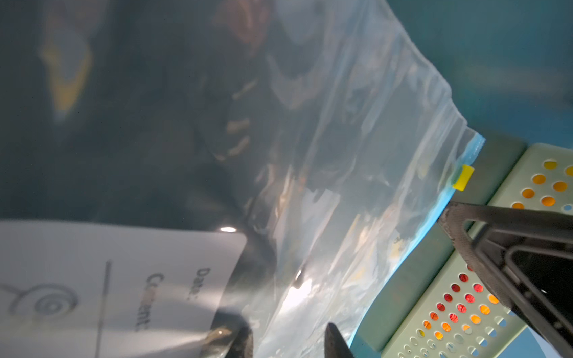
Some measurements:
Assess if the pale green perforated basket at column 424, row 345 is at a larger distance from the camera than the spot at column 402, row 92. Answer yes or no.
Yes.

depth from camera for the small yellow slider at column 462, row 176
Roughly 12 cm.

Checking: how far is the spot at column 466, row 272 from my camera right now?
Approximately 24 cm.

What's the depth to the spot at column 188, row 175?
About 5 cm.

